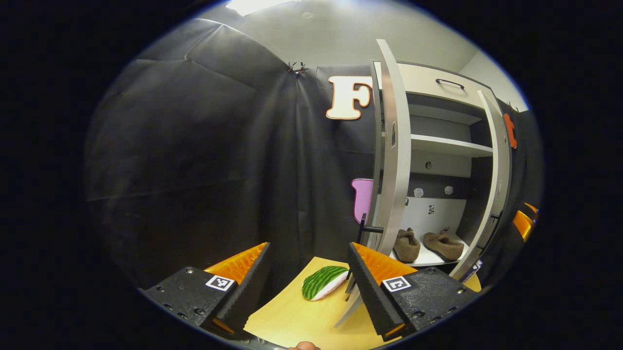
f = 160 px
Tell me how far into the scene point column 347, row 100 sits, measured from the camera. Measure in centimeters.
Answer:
Approximately 74.0 cm.
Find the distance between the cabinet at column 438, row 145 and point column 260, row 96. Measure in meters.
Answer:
0.740 m or so.
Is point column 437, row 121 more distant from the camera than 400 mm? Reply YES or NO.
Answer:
YES
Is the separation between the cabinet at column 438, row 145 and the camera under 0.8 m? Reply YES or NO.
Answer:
YES
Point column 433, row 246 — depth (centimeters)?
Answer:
40.4 cm, roughly.
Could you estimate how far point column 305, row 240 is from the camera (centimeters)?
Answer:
92.2 cm, roughly.
